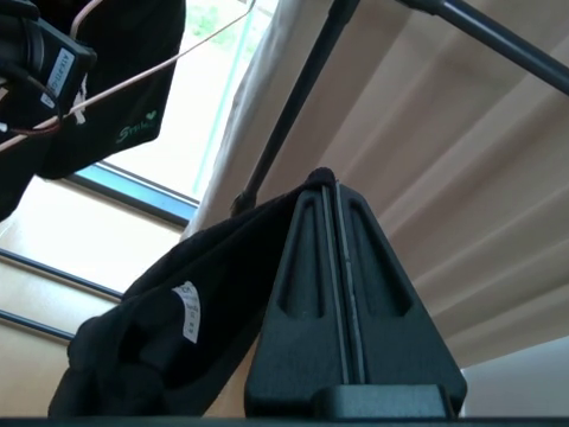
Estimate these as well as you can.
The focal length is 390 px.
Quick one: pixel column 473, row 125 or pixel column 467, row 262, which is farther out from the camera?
pixel column 467, row 262
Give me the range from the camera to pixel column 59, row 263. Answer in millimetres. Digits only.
1134
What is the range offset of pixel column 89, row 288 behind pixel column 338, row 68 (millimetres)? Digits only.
531
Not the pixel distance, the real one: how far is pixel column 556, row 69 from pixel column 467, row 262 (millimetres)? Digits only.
639
